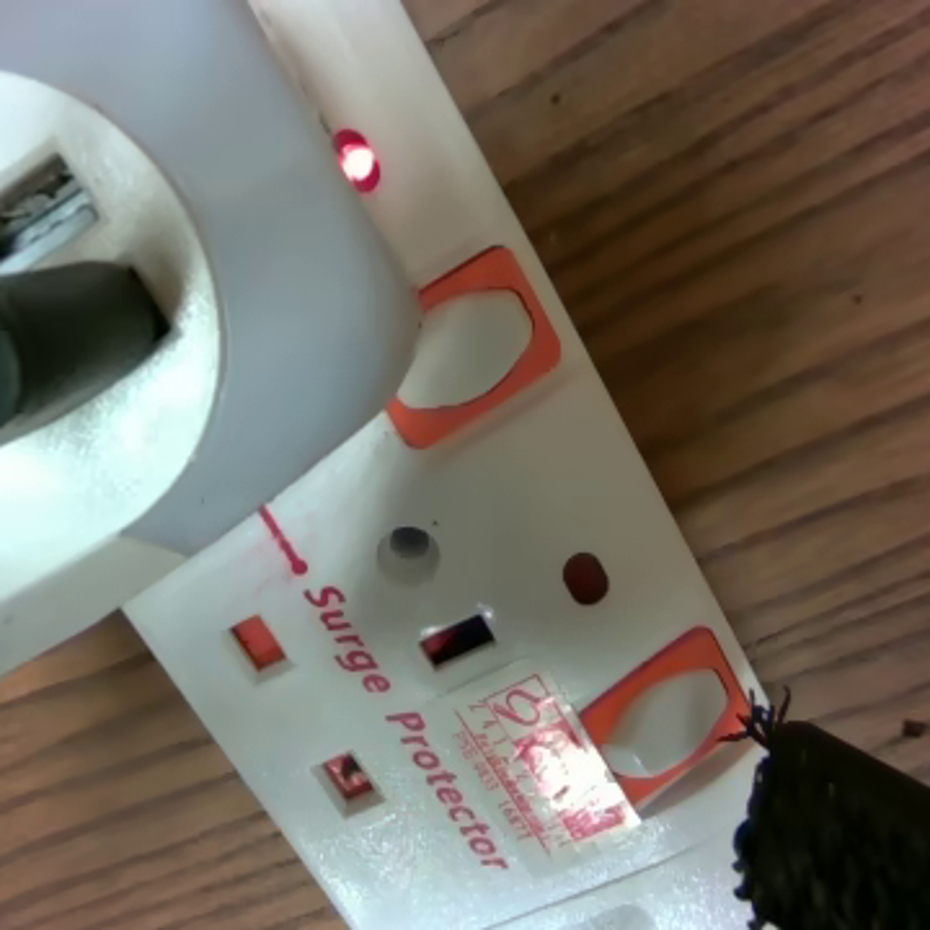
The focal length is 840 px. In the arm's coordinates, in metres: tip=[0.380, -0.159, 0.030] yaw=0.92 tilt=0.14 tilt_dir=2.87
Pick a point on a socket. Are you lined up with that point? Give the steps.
Socket: at (520, 595)
Going straight down, the gripper lands at: (360, 710)
Error right in the image ≈ 0.019 m
Error up in the image ≈ 0.017 m
Image right, in the arm's axes = (cos(yaw), sin(yaw)) = (cos(0.92), sin(0.92)) = (0.606, 0.796)
Image up, in the arm's axes = (-sin(yaw), cos(yaw)) = (-0.796, 0.606)
Move = error right · image right + error up · image up = 0.019 · (0.606, 0.796) + 0.017 · (-0.796, 0.606) = (-0.002, 0.025) m
New position = tip + move = (0.380, -0.159) + (-0.002, 0.025) = (0.378, -0.134) m
Distance to move = √((-0.002)² + 0.025²) = 0.025 m
Lined up (within 0.02 m)? 0.025 ≥ 0.02, so no
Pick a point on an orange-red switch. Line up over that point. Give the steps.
Orange-red switch: at (675, 716)
Going straight down, the gripper lands at: (360, 710)
Error right in the image ≈ 0.040 m
Error up in the image ≈ 0.000 m
Image right, in the arm's axes = (cos(yaw), sin(yaw)) = (cos(0.92), sin(0.92)) = (0.606, 0.796)
Image up, in the arm's axes = (-sin(yaw), cos(yaw)) = (-0.796, 0.606)
Move = error right · image right + error up · image up = 0.040 · (0.606, 0.796) + 0.000 · (-0.796, 0.606) = (0.024, 0.032) m
New position = tip + move = (0.380, -0.159) + (0.024, 0.032) = (0.404, -0.127) m
Distance to move = √(0.024² + 0.032²) = 0.040 m
Lined up to begin with (within 0.02 m)? 0.040 ≥ 0.02, so no
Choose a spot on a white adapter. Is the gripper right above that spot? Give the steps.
White adapter: at (112, 195)
Going straight down, the gripper lands at: (360, 710)
Error right in the image ≈ -0.015 m
Error up in the image ≈ 0.063 m
Image right, in the arm's axes = (cos(yaw), sin(yaw)) = (cos(0.92), sin(0.92)) = (0.606, 0.796)
Image up, in the arm's axes = (-sin(yaw), cos(yaw)) = (-0.796, 0.606)
Move = error right · image right + error up · image up = -0.015 · (0.606, 0.796) + 0.063 · (-0.796, 0.606) = (-0.059, 0.026) m
New position = tip + move = (0.380, -0.159) + (-0.059, 0.026) = (0.321, -0.133) m
Distance to move = √((-0.059)² + 0.026²) = 0.064 m
Lined up (within 0.02 m)? 0.064 ≥ 0.02, so no
